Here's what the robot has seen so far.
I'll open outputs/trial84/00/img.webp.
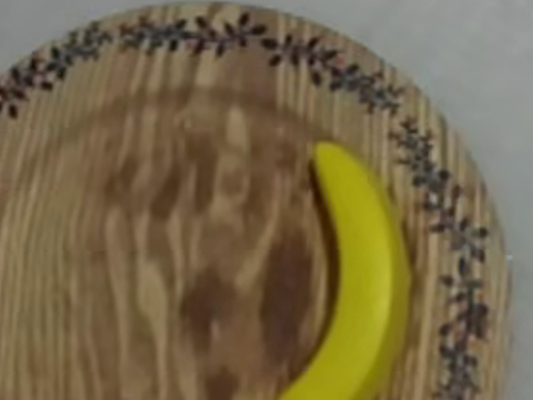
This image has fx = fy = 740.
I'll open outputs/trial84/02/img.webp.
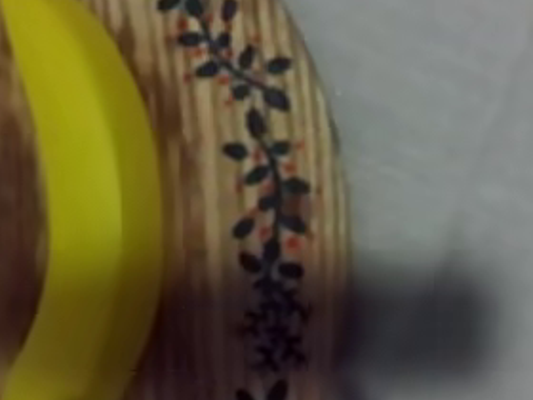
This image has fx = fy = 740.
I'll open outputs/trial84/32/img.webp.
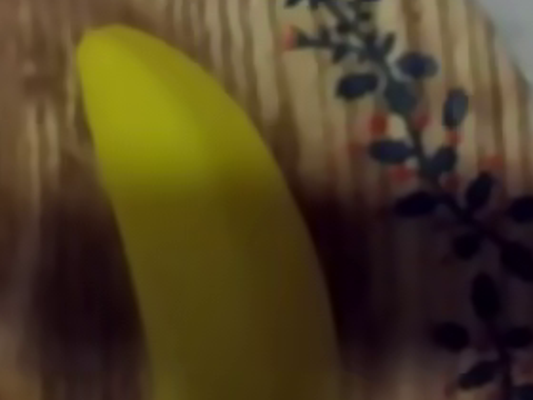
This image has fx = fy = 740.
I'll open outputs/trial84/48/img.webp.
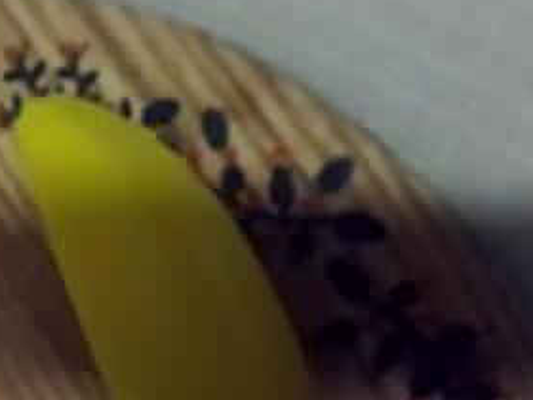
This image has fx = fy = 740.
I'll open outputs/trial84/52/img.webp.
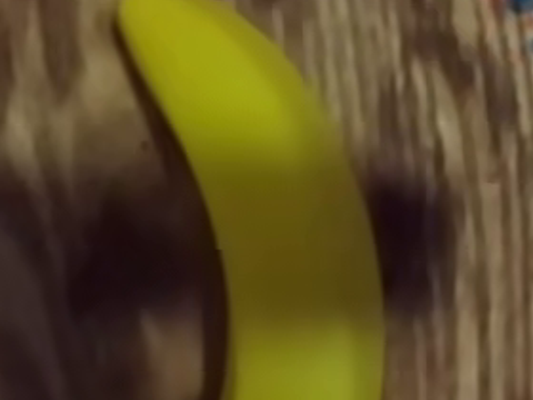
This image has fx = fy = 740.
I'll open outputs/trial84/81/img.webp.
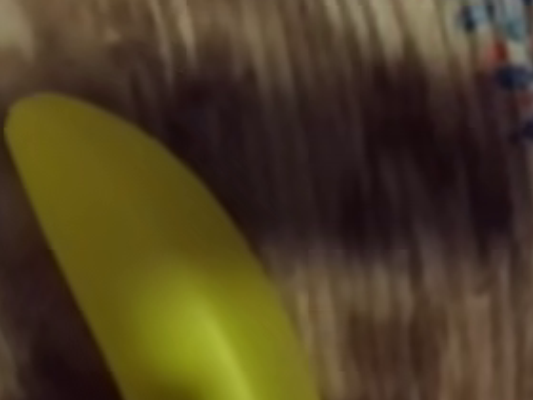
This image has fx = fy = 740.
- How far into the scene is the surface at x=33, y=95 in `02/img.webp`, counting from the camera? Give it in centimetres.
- The depth is 21.5 cm.
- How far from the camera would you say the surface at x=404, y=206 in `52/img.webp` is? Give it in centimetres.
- 17.6 cm or so.
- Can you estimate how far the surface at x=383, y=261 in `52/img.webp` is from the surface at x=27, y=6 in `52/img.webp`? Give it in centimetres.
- Around 10.8 cm.
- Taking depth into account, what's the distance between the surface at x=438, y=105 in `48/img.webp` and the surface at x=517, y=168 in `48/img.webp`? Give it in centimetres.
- 1.9 cm
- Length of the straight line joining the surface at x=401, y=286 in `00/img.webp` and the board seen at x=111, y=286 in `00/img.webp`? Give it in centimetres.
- ~14.9 cm
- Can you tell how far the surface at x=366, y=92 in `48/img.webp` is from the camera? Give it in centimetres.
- Roughly 13.9 cm from the viewpoint.
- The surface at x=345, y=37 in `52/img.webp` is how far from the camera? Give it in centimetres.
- Close to 17.9 cm.
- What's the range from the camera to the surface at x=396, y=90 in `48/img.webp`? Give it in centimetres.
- Somewhere near 13.9 cm.
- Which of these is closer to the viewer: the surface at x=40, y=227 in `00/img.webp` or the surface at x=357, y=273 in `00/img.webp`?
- It's the surface at x=357, y=273 in `00/img.webp`.
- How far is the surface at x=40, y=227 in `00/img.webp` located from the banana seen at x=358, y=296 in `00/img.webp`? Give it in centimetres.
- They're about 17.8 cm apart.
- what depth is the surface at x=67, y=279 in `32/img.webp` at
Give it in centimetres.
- It's roughly 16.0 cm from the lens.
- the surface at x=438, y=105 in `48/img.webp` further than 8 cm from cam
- Yes
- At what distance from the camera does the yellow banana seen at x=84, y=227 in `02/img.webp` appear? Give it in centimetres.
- Its depth is about 20.7 cm.
